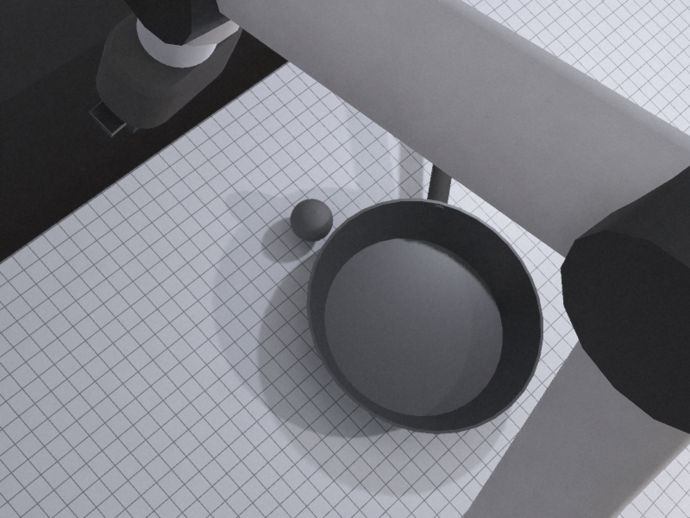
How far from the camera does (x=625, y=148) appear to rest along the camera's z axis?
433 millimetres

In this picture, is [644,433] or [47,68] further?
[47,68]

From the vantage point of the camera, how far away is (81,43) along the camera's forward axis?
1.252 meters

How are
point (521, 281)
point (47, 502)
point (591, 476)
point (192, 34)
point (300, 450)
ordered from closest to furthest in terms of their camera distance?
1. point (591, 476)
2. point (192, 34)
3. point (47, 502)
4. point (300, 450)
5. point (521, 281)

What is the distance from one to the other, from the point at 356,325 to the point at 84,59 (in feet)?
1.496

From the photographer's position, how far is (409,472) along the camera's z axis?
108.1 cm

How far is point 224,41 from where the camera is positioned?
0.727 m

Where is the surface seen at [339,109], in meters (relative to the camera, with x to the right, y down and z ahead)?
(-0.006, -0.159, 1.209)

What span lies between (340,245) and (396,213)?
69mm

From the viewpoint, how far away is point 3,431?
1.003 m

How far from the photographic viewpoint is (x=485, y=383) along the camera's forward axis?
1.129m

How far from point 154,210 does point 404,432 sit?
325mm

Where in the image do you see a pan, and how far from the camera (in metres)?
[425,313], 1.141 metres

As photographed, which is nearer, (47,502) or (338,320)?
(47,502)

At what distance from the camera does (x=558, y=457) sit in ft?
1.799

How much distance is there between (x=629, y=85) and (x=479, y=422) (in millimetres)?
477

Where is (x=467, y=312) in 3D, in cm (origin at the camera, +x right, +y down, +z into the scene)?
(12.4, 5.4, 115.3)

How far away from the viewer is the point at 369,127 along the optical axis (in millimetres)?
1210
